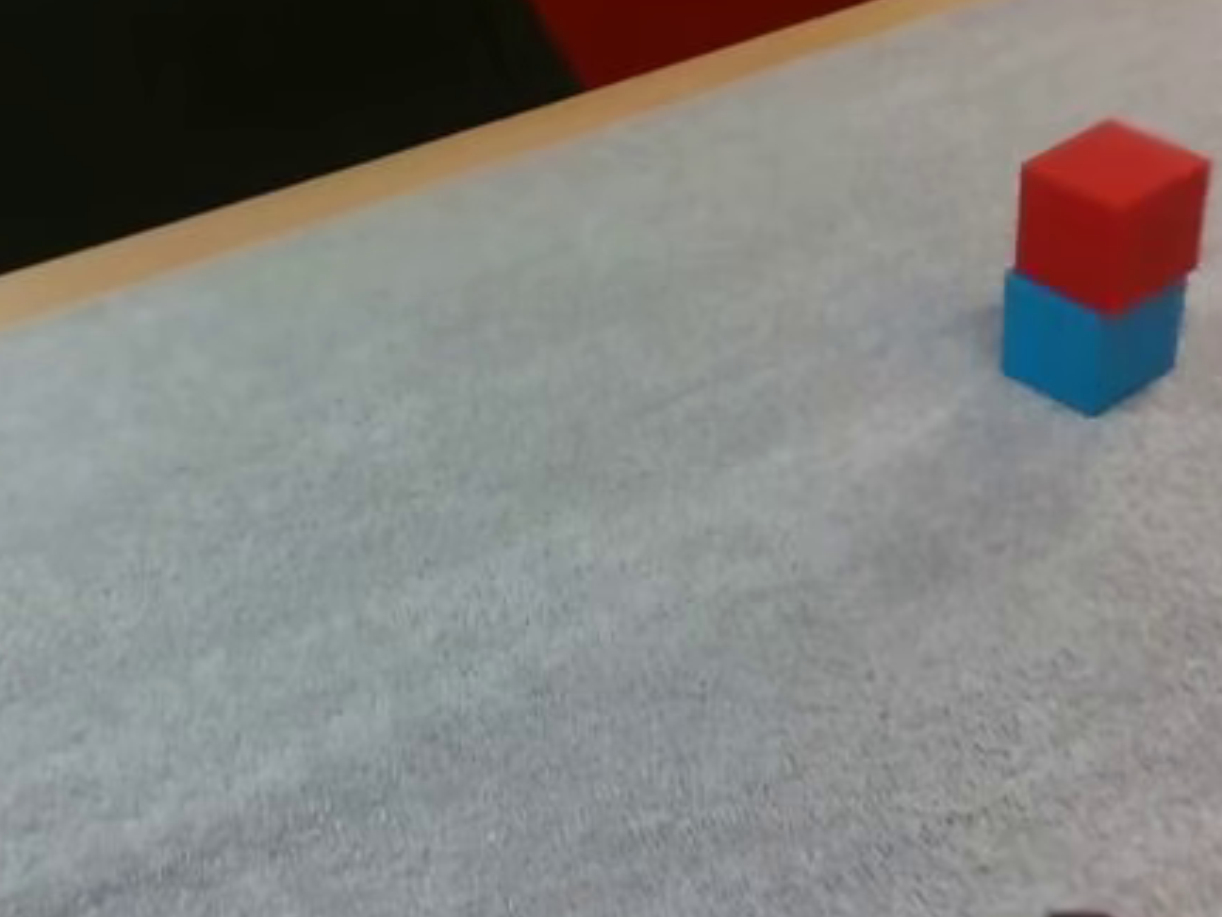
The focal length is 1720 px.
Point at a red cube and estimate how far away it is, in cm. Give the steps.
Position in the image: (1113, 199)
Opposite edges: (1098, 308), (1122, 123)
Apparent size = sqrt((1122 - 1098)^2 + (308 - 123)^2) = 187 px
Real size ≈ 5.6 cm
Depth = focal length * real size / apparent size = 1720 * 5.6 / 187 = 51.5 cm
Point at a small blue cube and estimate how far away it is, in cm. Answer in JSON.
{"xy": [1087, 358], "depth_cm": 51.8}
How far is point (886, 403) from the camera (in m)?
0.56
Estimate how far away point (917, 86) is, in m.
0.72
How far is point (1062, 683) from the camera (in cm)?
45.5
